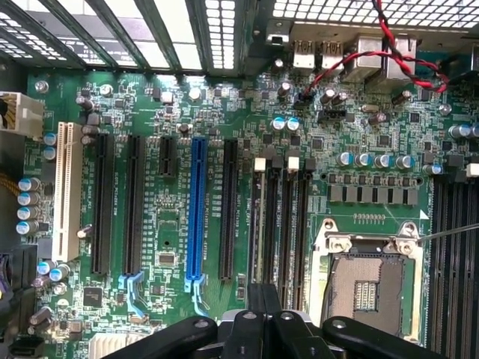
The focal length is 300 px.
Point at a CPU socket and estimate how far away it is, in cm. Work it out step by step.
Pixel: (366, 281)
Endpoints: (310, 275), (421, 281)
Span in pixels = sqrt((421 - 310)^2 + (281 - 275)^2) = 111 px
True span ≈ 7.7 cm
Distance = focal length * true span / span in pixels = 300 * 7.7 / 111 = 20.8 cm
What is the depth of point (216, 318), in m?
0.197
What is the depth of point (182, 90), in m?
0.196
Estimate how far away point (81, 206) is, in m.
0.192
